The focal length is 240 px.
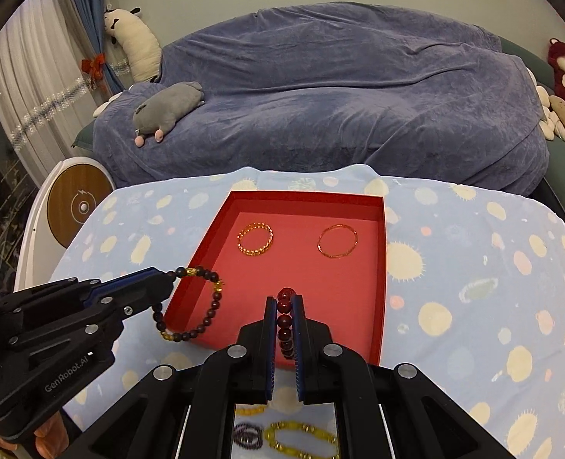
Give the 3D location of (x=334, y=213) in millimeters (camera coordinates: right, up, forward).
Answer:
(80, 25, 366)

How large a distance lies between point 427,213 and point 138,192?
0.67 metres

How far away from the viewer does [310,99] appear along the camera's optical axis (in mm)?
875

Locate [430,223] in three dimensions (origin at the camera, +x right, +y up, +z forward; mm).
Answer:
(236, 13, 333)

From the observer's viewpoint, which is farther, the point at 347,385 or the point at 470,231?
the point at 470,231

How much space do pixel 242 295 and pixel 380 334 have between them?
0.603ft

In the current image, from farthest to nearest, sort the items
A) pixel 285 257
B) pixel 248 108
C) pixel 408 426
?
pixel 248 108
pixel 285 257
pixel 408 426

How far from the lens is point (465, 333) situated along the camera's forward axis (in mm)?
208

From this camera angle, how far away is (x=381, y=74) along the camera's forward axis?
0.89 metres

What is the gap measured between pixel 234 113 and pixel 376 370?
1082mm

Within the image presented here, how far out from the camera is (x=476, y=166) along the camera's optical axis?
0.66m

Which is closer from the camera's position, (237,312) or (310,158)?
(237,312)

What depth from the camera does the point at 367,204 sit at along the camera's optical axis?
33.4 cm

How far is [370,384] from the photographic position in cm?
6.0

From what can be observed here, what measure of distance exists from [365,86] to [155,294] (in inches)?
46.09

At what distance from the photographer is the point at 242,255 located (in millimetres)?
354

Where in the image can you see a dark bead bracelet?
[191, 307]

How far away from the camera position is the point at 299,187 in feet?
1.45

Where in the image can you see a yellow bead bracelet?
(303, 442)
